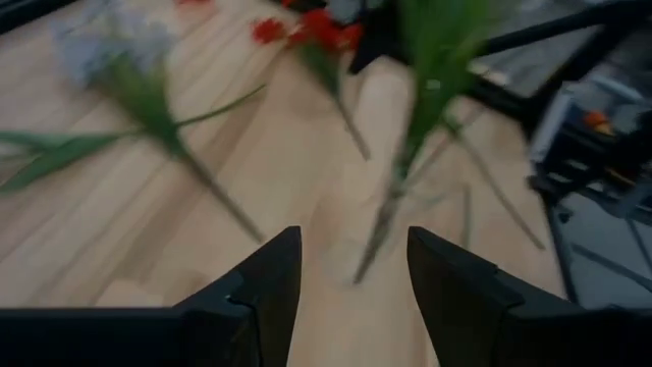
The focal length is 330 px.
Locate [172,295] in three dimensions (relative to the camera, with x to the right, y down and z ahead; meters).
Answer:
(-0.125, 0.087, 0.262)

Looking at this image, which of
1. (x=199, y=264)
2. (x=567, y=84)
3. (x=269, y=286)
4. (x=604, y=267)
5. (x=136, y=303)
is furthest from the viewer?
(x=604, y=267)

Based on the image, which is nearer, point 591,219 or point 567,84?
point 567,84

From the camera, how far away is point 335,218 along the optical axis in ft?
1.20

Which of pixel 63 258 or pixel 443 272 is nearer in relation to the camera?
pixel 443 272

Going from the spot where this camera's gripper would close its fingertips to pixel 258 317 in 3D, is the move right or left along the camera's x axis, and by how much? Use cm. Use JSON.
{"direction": "left", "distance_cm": 2.3}

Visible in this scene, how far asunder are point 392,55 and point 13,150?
57.9cm

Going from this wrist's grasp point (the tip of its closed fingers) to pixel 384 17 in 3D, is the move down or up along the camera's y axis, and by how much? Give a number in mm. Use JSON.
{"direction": "up", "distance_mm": 195}

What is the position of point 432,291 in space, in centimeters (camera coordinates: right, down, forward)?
(2.7, 2.7, 8.6)

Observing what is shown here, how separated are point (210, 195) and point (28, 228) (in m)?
0.14

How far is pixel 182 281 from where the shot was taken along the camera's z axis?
0.27 m

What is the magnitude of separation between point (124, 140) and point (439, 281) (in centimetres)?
35.0

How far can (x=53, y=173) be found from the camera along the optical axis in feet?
0.94

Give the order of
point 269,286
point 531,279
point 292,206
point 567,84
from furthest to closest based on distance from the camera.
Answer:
1. point 567,84
2. point 531,279
3. point 292,206
4. point 269,286

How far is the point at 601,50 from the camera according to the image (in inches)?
21.35

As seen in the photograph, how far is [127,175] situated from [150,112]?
0.08m

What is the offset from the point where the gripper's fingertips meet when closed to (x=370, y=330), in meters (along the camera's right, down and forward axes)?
(0.028, 0.113, 0.191)

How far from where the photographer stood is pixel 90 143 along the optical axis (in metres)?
0.31

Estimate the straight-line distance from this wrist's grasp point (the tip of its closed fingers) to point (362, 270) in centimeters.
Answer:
23.7

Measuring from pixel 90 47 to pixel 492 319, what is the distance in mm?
421

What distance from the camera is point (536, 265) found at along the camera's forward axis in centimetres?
43.7

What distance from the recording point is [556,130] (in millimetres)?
605

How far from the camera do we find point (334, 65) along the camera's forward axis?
538 millimetres

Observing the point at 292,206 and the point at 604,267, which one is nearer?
the point at 292,206

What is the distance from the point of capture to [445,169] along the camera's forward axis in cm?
49.1

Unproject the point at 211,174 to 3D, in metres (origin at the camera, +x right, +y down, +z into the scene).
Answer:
(-0.122, -0.012, 0.343)

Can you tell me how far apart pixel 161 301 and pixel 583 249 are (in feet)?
7.59
